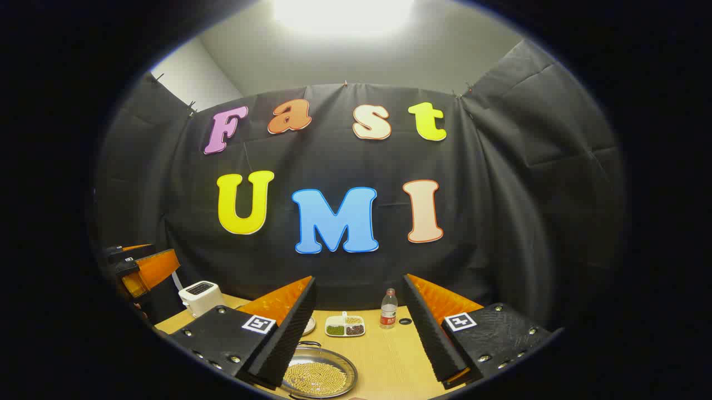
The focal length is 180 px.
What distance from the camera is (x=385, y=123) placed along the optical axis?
784 millimetres

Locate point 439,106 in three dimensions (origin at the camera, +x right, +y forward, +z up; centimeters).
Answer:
(47.9, 81.4, 64.5)

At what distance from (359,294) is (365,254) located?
220 mm

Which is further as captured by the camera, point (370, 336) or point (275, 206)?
point (275, 206)

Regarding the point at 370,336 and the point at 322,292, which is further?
the point at 322,292

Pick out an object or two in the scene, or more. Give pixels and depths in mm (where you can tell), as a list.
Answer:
- toaster (201, 295)
- counter (389, 355)
- pot (320, 375)
- bottle (388, 308): 541 mm

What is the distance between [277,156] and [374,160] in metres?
0.444

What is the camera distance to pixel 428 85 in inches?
59.29

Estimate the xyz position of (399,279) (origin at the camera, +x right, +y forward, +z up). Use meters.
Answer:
(0.188, 0.711, -0.377)

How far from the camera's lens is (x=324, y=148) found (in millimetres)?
756

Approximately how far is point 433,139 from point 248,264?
112.5 cm

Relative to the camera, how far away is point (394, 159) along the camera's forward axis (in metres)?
0.761

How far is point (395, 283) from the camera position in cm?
70.9

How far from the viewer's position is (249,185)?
2.368 ft

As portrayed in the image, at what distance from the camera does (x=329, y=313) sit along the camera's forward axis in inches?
26.27

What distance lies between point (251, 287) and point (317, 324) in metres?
0.385

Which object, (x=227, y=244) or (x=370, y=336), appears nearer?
(x=370, y=336)

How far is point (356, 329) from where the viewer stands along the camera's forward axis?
20.91 inches
